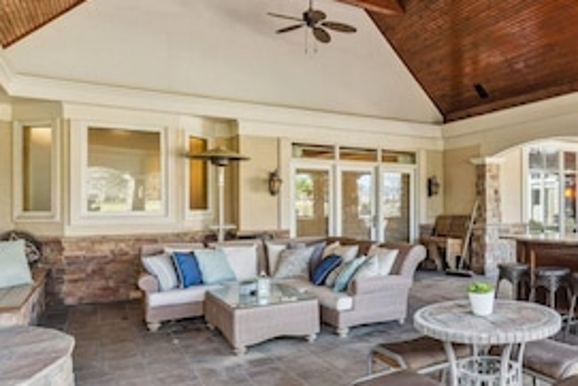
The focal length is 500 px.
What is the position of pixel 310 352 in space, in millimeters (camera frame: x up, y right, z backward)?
(-1554, 286, -4981)

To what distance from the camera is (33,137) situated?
8.82 m

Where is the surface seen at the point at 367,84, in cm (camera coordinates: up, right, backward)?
(211, 164, -963)

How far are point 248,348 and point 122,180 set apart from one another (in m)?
4.48

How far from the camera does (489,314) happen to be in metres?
2.83

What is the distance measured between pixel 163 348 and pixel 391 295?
2.37 m

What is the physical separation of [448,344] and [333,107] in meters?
7.43

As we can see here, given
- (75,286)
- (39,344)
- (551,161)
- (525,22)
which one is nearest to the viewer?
(39,344)

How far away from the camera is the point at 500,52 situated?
7.62 meters

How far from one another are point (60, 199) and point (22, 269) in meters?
1.78

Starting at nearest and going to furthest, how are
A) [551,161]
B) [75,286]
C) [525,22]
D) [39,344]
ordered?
1. [39,344]
2. [525,22]
3. [75,286]
4. [551,161]

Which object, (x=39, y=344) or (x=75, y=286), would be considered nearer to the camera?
(x=39, y=344)

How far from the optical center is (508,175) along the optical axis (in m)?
10.0

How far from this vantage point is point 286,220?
31.1 ft

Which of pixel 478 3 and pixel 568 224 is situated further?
pixel 568 224

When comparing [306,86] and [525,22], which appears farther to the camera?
[306,86]

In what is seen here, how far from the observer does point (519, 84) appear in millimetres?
8086

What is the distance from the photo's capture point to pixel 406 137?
10526 millimetres

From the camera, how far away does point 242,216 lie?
9185 mm

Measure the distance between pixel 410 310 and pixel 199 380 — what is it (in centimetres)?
292

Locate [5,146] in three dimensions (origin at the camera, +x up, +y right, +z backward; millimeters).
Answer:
(675, -3768, -8812)

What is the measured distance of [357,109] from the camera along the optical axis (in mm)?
9928

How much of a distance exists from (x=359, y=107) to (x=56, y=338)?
6.84m
